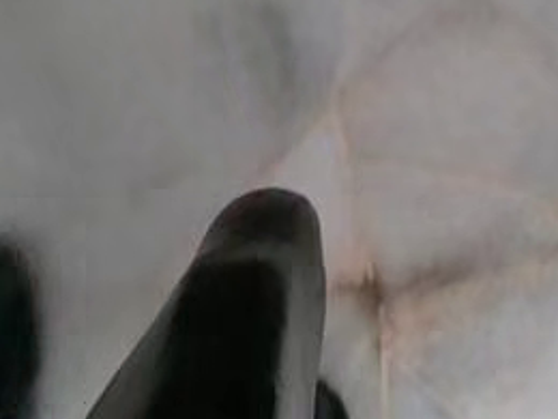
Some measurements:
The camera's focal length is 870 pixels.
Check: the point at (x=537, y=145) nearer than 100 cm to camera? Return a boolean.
true

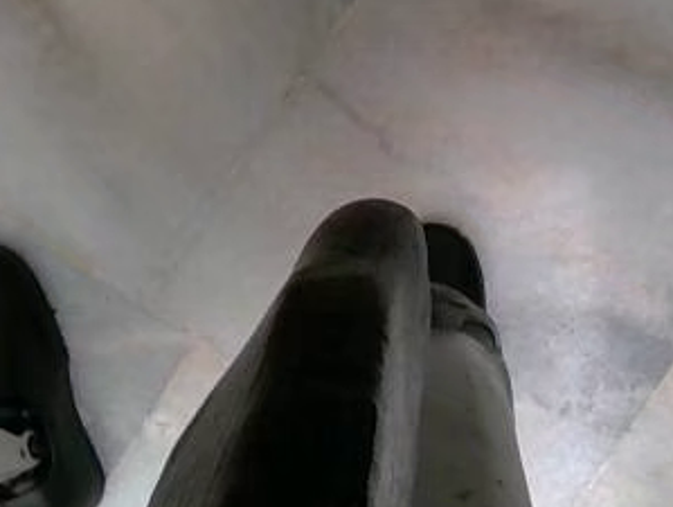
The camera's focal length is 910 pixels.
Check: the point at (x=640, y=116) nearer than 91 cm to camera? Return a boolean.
true

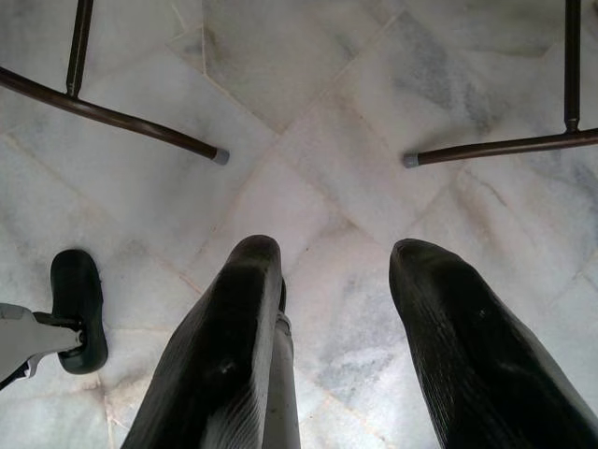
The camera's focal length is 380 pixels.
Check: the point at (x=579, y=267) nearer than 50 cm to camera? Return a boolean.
false

